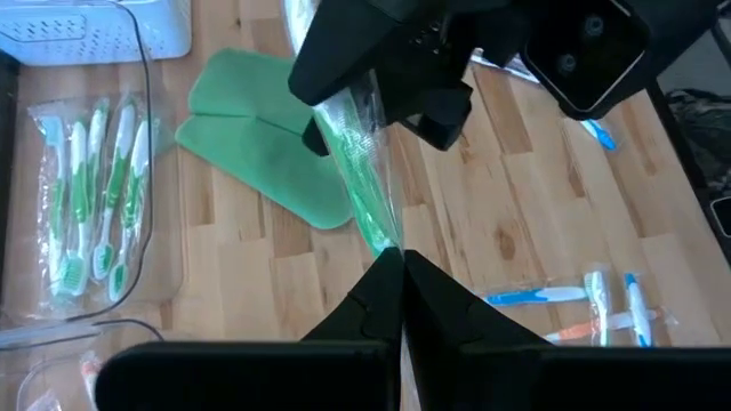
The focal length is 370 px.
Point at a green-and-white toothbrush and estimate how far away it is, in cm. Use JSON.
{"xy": [133, 210], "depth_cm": 34.4}
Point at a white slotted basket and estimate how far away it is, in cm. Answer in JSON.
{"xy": [57, 32], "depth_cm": 34.0}
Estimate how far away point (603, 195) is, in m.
0.416
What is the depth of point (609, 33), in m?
0.135
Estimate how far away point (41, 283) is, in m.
0.322
